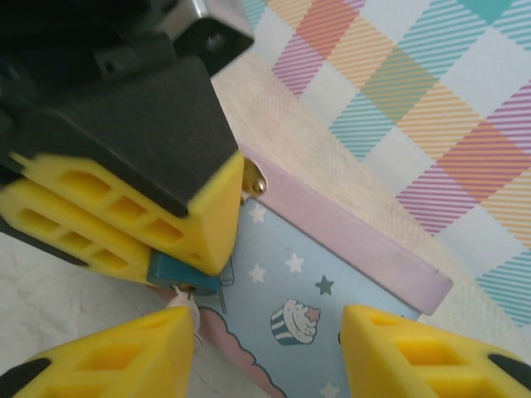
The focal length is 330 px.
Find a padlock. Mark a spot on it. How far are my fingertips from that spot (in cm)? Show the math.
Where the fingertips would meet: at (266, 322), depth ≈ 9.3 cm
Padlock: at (181, 274), depth ≈ 10.1 cm
Forward = object depth - fingertip depth = 10.1 - 9.3 = 0.8 cm
Right of the fingertips ≈ -2.6 cm
Down from the fingertips ≈ -1.2 cm
Total distance = √(forward² + right² + down²) = √(0.8² + (-2.6)² + (-1.2)²) = 3.0 cm
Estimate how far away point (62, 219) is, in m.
0.085
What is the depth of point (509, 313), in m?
0.482
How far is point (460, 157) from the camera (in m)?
0.481
